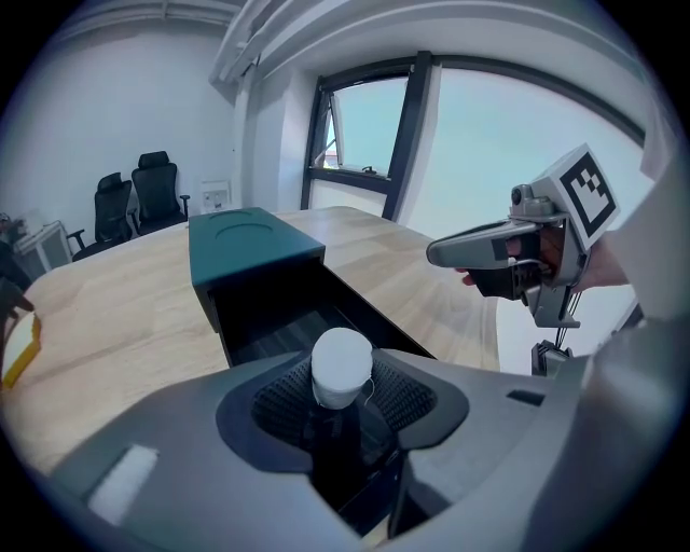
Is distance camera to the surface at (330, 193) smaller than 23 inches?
No

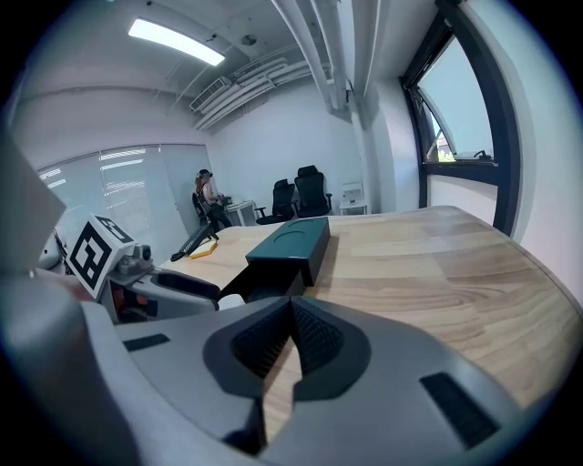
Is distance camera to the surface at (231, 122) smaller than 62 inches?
No

